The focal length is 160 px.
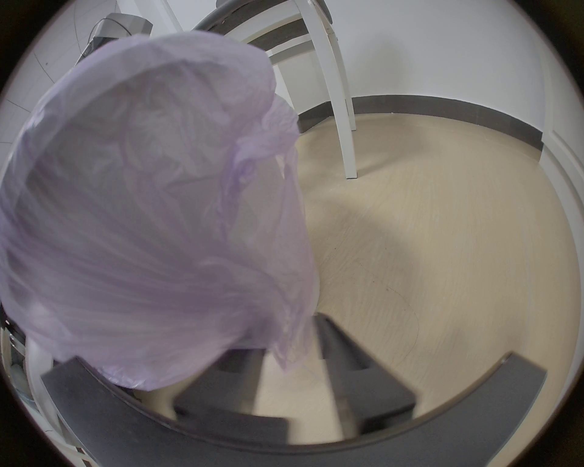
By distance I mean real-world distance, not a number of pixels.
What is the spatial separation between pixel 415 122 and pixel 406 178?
446mm

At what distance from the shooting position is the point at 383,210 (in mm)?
252

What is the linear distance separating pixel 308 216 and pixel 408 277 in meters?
0.204

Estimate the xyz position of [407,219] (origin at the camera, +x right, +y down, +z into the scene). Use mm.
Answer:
(190, -26, 223)

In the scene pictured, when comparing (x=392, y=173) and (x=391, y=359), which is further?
(x=392, y=173)

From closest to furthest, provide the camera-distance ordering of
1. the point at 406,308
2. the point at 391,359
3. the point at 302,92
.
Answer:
the point at 391,359 → the point at 406,308 → the point at 302,92

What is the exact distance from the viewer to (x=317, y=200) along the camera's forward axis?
1.083ft

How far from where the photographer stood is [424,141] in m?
0.341

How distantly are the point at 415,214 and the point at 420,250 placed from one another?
7.2 cm

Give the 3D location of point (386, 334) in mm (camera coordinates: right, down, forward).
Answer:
(107, 114, 143)

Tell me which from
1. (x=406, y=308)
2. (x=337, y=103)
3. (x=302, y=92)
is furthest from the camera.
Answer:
(x=302, y=92)

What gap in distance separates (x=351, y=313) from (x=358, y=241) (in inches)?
4.29

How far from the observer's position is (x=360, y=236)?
0.239 meters

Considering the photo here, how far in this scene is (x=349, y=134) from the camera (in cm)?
26.2

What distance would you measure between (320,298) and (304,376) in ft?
0.331

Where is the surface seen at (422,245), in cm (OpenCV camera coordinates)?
(19.1, 1.6, 18.7)

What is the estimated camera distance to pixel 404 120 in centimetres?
47.3

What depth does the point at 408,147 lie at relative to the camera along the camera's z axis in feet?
1.134

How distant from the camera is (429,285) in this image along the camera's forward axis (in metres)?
0.153

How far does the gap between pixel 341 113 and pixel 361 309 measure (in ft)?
1.057

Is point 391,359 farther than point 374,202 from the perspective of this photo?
No

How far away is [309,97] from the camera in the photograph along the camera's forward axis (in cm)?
64.8

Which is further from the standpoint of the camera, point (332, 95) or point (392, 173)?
point (392, 173)
